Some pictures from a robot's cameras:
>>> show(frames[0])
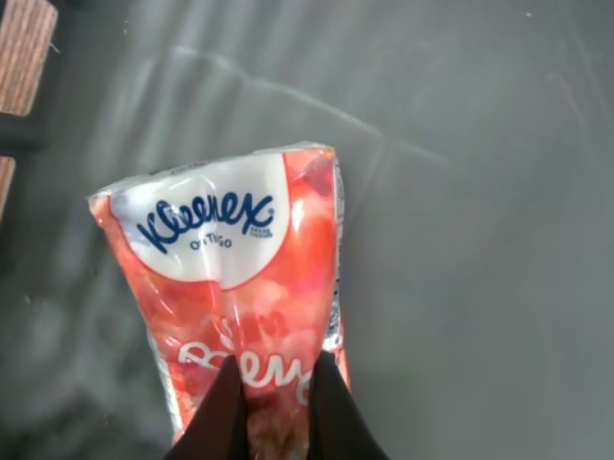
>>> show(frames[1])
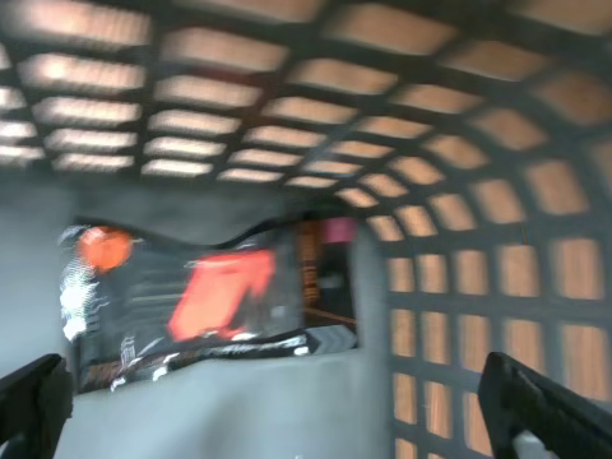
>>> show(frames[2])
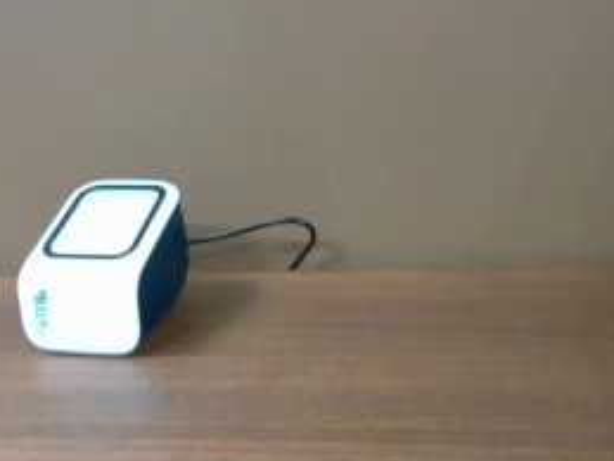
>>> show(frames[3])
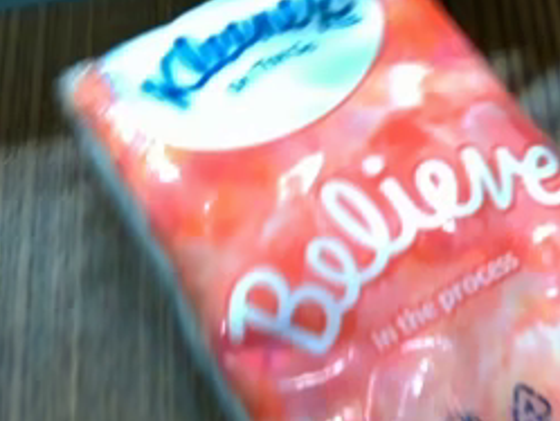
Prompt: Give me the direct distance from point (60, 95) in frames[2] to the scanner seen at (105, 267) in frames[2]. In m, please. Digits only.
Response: 0.184

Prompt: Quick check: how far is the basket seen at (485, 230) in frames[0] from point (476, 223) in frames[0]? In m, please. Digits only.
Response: 0.003

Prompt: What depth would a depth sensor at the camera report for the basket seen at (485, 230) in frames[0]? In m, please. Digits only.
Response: 0.114

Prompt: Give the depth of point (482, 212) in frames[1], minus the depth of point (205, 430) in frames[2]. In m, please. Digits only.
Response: -0.228

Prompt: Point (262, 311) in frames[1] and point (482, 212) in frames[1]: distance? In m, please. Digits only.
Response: 0.127

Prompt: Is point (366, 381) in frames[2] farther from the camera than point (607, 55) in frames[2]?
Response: No.

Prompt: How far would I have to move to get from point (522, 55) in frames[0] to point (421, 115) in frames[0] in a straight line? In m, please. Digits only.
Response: 0.028

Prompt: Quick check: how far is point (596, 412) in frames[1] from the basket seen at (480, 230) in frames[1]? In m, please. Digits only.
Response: 0.161

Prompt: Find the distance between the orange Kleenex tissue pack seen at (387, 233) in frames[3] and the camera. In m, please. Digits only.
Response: 0.086

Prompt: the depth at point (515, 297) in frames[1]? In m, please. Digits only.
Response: 0.206

